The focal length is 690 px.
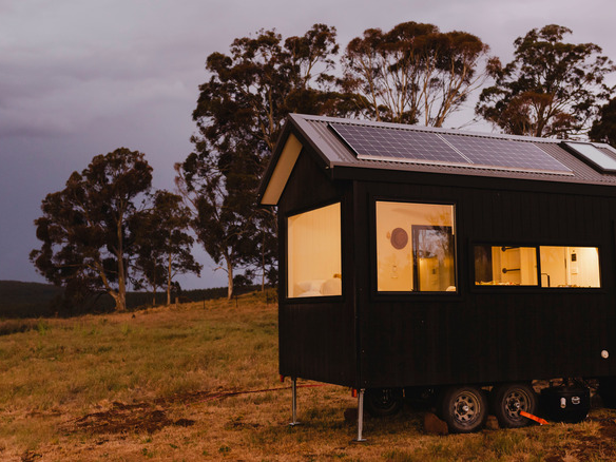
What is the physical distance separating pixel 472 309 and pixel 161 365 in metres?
10.3

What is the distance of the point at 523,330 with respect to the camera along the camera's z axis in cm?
988

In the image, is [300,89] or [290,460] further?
[300,89]

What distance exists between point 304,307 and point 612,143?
2886 cm

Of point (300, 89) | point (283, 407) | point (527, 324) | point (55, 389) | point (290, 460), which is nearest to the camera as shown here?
point (290, 460)

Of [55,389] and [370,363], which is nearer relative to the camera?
[370,363]

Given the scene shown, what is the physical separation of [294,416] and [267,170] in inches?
153

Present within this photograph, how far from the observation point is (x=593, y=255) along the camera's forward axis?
35.5 feet

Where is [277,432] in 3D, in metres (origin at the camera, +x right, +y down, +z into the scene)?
(-0.44, 2.93, 9.98)

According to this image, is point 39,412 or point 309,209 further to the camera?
point 39,412

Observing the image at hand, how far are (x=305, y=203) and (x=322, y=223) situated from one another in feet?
2.19

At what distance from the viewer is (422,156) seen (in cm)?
961

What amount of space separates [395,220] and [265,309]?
25899mm

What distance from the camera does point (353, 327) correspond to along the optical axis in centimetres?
873

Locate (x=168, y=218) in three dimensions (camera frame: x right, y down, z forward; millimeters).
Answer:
(-9309, -808, 45667)

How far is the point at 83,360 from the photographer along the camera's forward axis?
19066 mm

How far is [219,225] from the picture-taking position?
41.0 meters

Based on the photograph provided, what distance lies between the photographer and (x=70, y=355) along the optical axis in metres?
20.1

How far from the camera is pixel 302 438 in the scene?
9539 mm

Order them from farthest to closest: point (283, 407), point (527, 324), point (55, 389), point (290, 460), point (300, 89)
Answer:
point (300, 89)
point (55, 389)
point (283, 407)
point (527, 324)
point (290, 460)

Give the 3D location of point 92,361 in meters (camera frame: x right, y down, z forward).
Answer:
(-5.94, 3.59, 18.85)

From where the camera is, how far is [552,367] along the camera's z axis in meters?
10.0

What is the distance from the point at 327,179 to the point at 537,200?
10.5 ft
